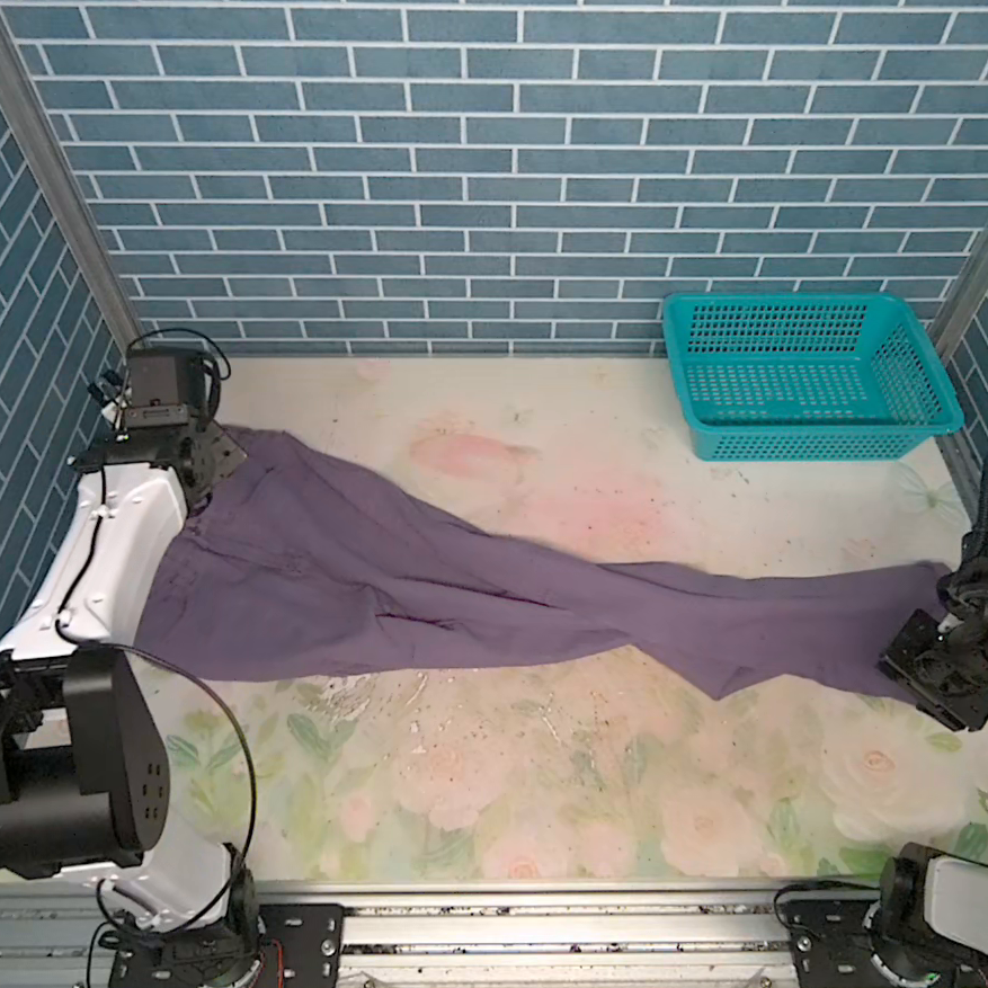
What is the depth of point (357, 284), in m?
1.170
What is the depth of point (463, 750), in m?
0.874
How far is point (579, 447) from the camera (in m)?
1.130
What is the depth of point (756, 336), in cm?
121.5
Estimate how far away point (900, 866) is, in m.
0.687
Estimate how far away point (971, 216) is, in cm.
108.8
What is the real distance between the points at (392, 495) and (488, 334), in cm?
32.1
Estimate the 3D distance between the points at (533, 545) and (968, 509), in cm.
58.5
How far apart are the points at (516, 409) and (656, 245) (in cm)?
29.3
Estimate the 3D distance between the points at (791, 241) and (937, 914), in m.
0.791
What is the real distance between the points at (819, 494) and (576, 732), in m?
0.468
